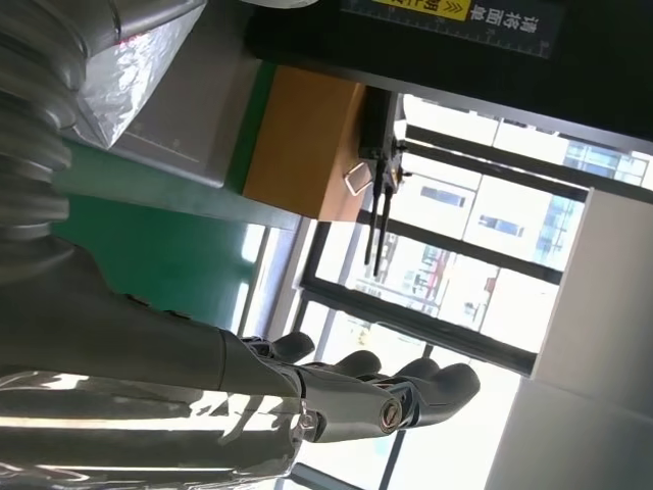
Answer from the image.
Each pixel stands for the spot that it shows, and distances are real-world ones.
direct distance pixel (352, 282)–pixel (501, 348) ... 3 ft
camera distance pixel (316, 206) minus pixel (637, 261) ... -6 ft
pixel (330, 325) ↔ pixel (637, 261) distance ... 6 ft
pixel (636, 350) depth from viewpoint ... 8 ft
